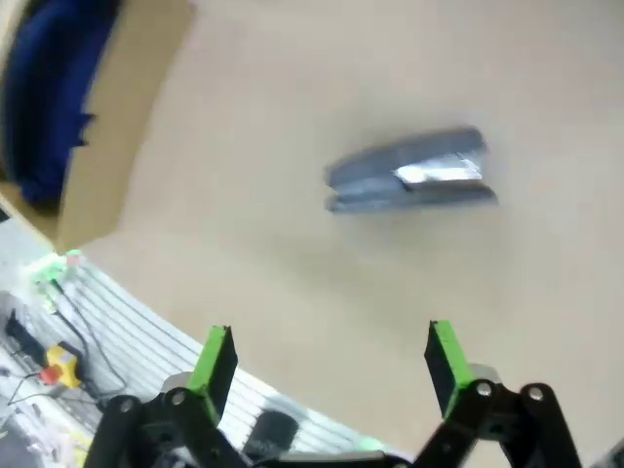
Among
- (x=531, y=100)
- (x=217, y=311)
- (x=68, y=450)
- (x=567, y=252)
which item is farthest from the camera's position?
(x=68, y=450)

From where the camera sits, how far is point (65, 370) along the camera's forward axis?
0.597 metres

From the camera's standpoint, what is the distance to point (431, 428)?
12.89 inches

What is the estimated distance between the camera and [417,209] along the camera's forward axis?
0.867ft

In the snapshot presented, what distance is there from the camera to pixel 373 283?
0.290m

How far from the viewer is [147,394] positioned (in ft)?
2.032

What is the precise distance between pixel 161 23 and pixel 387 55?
17.9 cm

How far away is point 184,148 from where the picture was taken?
0.294 metres

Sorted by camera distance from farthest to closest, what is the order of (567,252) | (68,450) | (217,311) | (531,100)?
1. (68,450)
2. (217,311)
3. (567,252)
4. (531,100)

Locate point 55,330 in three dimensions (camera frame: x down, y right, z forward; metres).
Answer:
(0.203, -0.586, 0.634)

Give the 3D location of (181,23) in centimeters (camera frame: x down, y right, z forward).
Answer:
(-18.4, -11.1, 24.6)

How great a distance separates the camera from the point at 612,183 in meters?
0.215

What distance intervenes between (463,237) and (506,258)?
0.140ft

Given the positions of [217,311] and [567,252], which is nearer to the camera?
[567,252]

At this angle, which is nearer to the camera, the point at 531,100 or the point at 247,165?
the point at 531,100

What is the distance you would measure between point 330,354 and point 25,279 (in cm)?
54.4

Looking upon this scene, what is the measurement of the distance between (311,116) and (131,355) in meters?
0.576

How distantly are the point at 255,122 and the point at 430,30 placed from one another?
0.156 metres

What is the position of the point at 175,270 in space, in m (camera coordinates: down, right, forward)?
(0.030, -0.137, 0.333)

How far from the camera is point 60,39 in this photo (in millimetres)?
209

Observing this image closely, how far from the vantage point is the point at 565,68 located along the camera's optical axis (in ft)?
0.659

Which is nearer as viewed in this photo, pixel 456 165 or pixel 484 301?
pixel 456 165

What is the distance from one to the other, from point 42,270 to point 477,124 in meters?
0.680
